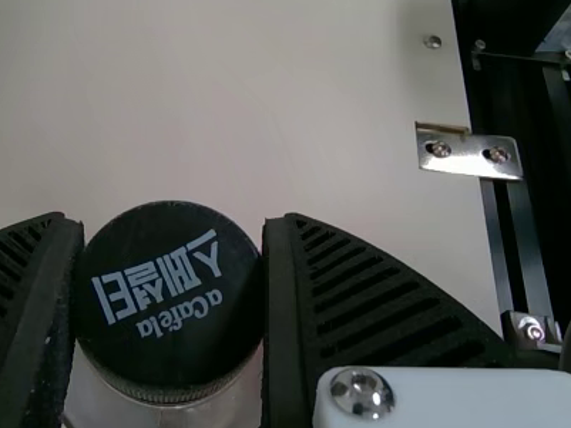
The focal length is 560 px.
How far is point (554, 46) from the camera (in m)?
0.424
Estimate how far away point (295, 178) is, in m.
0.360
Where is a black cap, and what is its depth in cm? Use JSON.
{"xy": [170, 276], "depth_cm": 10.9}
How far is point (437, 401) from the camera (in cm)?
6.6
